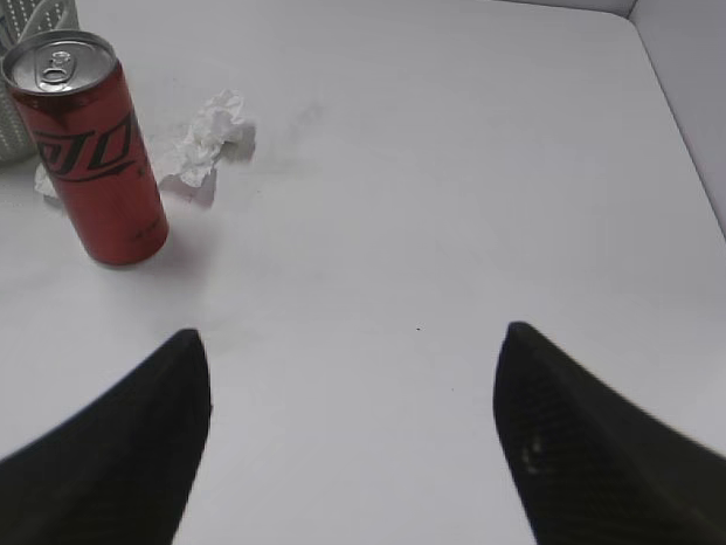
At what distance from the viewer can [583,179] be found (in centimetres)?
47.4

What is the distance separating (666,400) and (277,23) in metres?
0.48

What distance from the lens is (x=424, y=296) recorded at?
0.39 meters

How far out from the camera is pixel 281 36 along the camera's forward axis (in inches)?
22.28

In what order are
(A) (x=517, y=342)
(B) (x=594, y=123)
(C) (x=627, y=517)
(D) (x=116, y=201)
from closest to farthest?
(C) (x=627, y=517), (A) (x=517, y=342), (D) (x=116, y=201), (B) (x=594, y=123)

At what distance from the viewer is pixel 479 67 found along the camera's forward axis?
0.56 metres

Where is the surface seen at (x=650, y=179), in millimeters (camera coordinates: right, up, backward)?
(240, 78, -480)

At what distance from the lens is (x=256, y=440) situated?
1.062 ft

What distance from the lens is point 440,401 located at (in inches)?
13.59

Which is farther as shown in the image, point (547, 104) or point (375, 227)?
point (547, 104)

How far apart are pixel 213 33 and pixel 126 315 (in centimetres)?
32.7

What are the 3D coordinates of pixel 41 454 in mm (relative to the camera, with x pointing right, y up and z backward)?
(-42, -24, -76)

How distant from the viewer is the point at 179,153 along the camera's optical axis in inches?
17.17

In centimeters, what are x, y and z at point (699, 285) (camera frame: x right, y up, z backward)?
(24.1, -0.9, -41.4)

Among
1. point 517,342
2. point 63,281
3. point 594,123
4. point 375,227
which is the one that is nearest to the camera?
point 517,342

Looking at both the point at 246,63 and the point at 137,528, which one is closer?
the point at 137,528

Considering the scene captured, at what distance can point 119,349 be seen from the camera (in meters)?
0.35

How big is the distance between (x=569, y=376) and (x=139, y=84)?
503mm

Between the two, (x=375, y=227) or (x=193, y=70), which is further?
(x=193, y=70)

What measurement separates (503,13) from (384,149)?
10.67 inches

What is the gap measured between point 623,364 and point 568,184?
0.536 ft

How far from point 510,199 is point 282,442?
257 mm

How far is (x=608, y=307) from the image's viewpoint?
398mm
